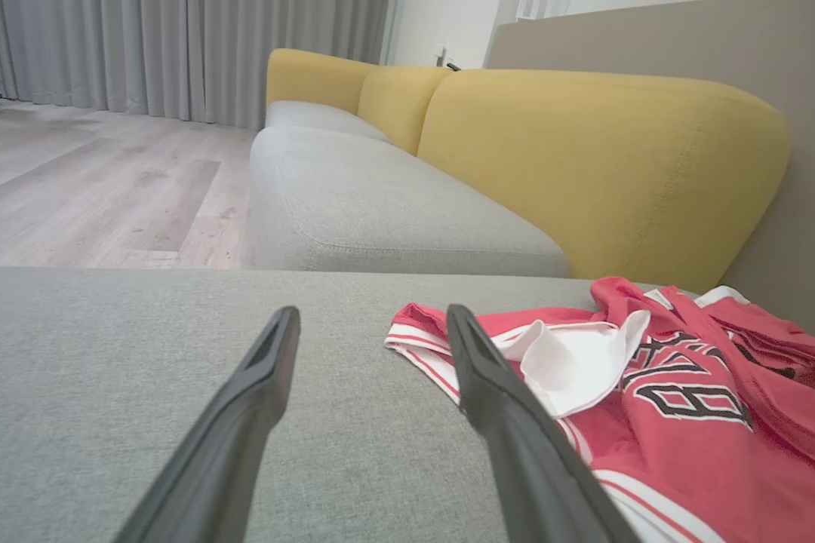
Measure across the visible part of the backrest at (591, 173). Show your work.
Real span: about 109.9 cm
Endpoints: (418, 153), (773, 194)
Span in the image = sqrt((773 - 418)^2 + (194 - 153)^2) = 357 px
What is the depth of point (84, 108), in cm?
283.9
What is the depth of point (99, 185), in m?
1.48
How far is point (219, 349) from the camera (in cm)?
24.2
